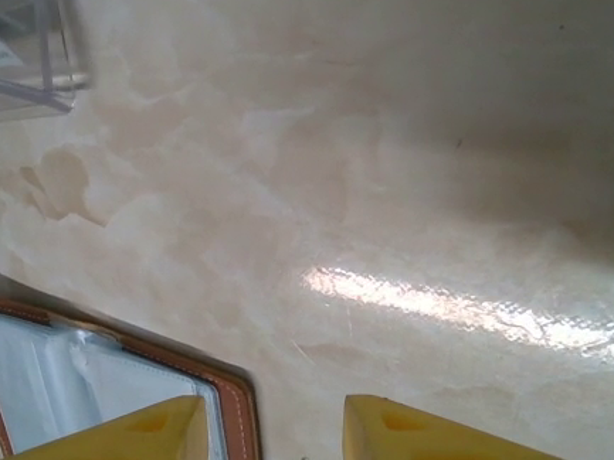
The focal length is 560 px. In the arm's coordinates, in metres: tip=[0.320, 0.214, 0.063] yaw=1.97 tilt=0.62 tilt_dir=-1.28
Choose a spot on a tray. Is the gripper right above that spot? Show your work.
Tray: at (31, 7)
Going straight down, the gripper lands at: (402, 291)
Error right in the picture ≈ -0.116 m
Error up in the picture ≈ 0.062 m
Picture right, in the arm's axes = (cos(yaw), sin(yaw)) = (cos(1.97), sin(1.97)) = (-0.389, 0.921)
Picture up, in the arm's axes = (-sin(yaw), cos(yaw)) = (-0.921, -0.389)
Move = error right * picture right + error up * picture up = -0.116 * (-0.389, 0.921) + 0.062 * (-0.921, -0.389) = (-0.012, -0.131) m
New position = tip + move = (0.320, 0.214) + (-0.012, -0.131) = (0.308, 0.083) m
Length of the move = sqrt((-0.012)^2 + (-0.131)^2) = 0.132 m
Lined up (within 0.02 m)? 0.132 >= 0.02, so no
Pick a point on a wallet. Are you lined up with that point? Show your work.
Wallet: at (88, 375)
Going straight down, the gripper lands at: (402, 291)
Error right in the picture ≈ -0.112 m
Error up in the picture ≈ -0.068 m
Picture right, in the arm's axes = (cos(yaw), sin(yaw)) = (cos(1.97), sin(1.97)) = (-0.389, 0.921)
Picture up, in the arm's axes = (-sin(yaw), cos(yaw)) = (-0.921, -0.389)
Move = error right * picture right + error up * picture up = -0.112 * (-0.389, 0.921) + (-0.068) * (-0.921, -0.389) = (0.106, -0.077) m
New position = tip + move = (0.320, 0.214) + (0.106, -0.077) = (0.426, 0.137) m
Length of the move = sqrt(0.106^2 + (-0.077)^2) = 0.131 m
Lined up (within 0.02 m)? 0.131 >= 0.02, so no
